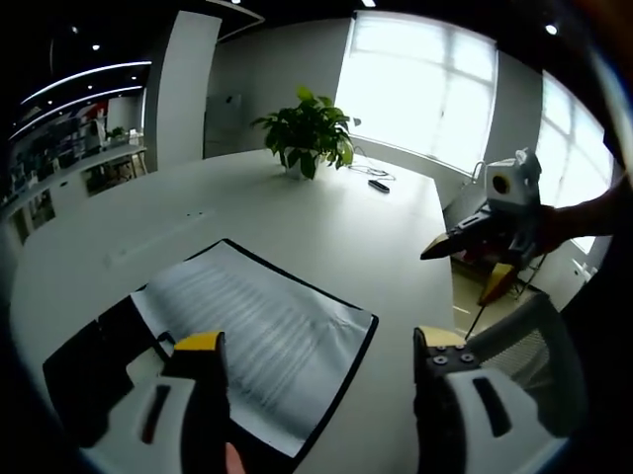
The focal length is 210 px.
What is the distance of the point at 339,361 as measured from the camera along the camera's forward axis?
0.680 ft

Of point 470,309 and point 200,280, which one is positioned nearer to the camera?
point 200,280

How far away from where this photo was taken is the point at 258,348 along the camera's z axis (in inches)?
8.14

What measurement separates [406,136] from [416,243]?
196.8 cm

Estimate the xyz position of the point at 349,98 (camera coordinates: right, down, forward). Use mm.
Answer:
(350, -1622, 2021)

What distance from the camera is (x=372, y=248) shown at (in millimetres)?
450

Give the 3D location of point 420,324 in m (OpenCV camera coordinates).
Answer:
(0.159, 0.137, 0.280)

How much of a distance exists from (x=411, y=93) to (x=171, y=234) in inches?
96.10

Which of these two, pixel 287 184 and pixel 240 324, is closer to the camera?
pixel 240 324

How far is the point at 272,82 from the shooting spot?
218.6cm

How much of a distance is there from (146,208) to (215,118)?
10.119 feet

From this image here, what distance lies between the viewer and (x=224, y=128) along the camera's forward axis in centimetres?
267.5

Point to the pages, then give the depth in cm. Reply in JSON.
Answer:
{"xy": [257, 330], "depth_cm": 22.8}

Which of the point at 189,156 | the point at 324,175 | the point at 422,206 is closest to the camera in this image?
the point at 422,206

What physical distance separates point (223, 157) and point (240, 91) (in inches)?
89.49

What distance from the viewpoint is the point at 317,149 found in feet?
2.24

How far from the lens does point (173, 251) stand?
1.078ft

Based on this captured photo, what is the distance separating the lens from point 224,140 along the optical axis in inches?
112.20
